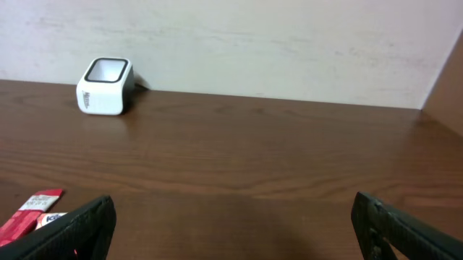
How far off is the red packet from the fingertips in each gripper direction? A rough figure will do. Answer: 22 cm left, then 13 cm down, then 11 cm forward
